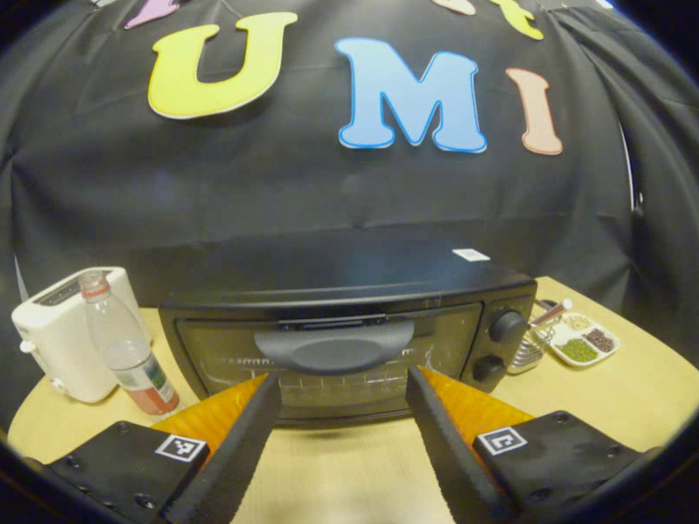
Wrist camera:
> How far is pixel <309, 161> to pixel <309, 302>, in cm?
41.5 cm.
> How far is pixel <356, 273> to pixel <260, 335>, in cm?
10.8 cm.
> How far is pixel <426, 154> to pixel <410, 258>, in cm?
38.0 cm.
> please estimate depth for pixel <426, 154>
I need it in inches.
21.9 in.
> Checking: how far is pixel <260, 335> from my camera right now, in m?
0.203 m.
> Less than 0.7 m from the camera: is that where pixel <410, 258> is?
Yes.
